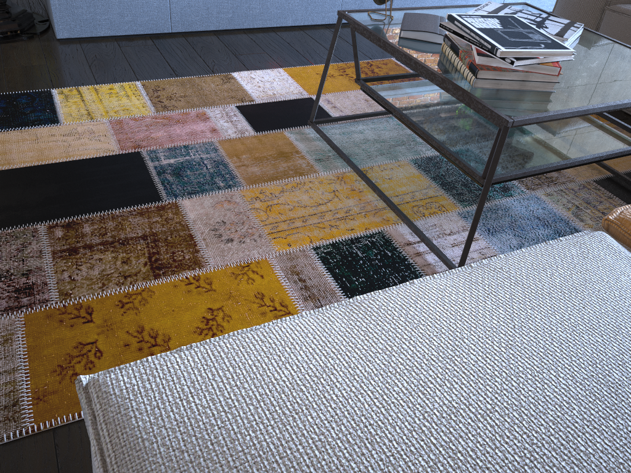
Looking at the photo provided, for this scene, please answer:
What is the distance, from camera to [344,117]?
1929mm

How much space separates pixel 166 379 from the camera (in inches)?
24.3

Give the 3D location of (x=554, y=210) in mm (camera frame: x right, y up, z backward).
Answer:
(709, 86, -1623)

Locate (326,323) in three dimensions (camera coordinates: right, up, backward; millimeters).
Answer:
(15, -109, -711)

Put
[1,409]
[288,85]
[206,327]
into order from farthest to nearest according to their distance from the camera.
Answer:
[288,85] → [206,327] → [1,409]

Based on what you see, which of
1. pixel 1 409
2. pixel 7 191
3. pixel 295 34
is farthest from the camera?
pixel 295 34

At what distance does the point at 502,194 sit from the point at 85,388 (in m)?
1.37

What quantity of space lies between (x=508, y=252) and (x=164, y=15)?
1.87 m

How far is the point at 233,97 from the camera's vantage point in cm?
203

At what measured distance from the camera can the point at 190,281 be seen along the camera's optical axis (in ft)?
4.07

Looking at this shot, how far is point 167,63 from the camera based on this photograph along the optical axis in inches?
89.1

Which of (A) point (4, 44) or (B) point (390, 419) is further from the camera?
(A) point (4, 44)

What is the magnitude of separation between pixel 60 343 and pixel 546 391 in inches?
35.0

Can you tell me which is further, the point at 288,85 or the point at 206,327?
the point at 288,85

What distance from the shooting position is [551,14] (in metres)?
1.85

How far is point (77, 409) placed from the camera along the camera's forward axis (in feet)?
3.15

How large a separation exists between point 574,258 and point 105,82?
1.80 metres

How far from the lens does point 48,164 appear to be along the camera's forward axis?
5.12 feet

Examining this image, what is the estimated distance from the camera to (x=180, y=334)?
3.67ft

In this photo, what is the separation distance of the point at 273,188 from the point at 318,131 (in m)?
0.35

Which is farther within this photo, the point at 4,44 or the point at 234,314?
the point at 4,44

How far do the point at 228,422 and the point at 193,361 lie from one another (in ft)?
0.34

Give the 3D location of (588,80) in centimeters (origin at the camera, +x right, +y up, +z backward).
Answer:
(68, 40, -137)
